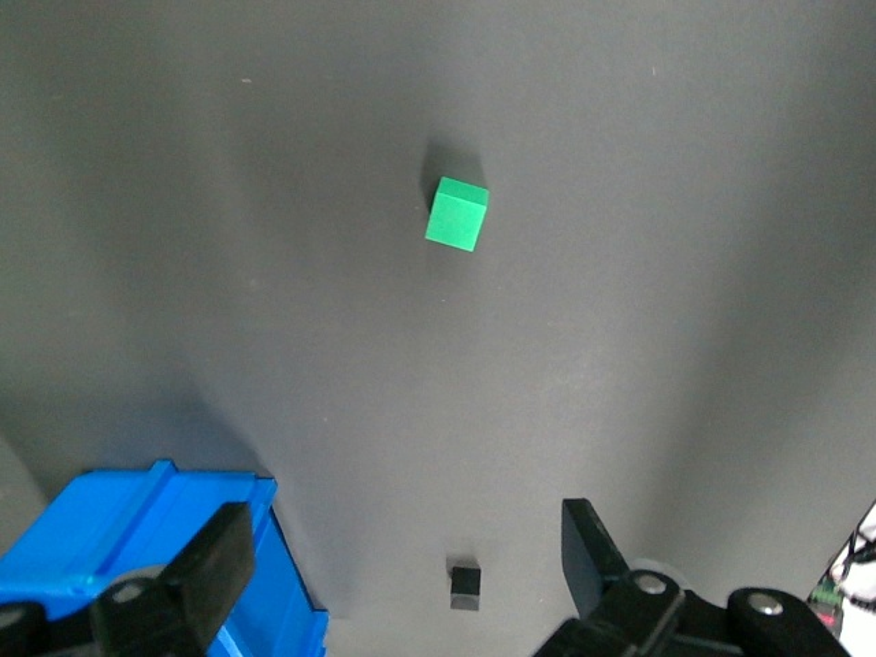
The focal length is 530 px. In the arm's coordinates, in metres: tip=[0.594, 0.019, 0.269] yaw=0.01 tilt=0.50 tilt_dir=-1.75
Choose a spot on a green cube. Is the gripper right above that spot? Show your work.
Green cube: pixel (460, 204)
Where the gripper would land: (460, 232)
Offset right in the image: about 0.000 m
Offset up in the image: about 0.020 m
Image right, in the arm's axes = (cos(yaw), sin(yaw)) = (cos(0.01), sin(0.01)) = (1.000, 0.010)
Image up, in the arm's axes = (-sin(yaw), cos(yaw)) = (-0.010, 1.000)
Move = offset right * image right + offset up * image up = 0.000 * (1.000, 0.010) + 0.020 * (-0.010, 1.000) = (0.000, 0.020) m
New position = tip + move = (0.594, 0.019) + (0.000, 0.020) = (0.594, 0.039) m
Distance to move = sqrt(0.000^2 + 0.020^2) = 0.02000 m
Lined up (within 0.02 m)? 0.02000 >= 0.02, so no
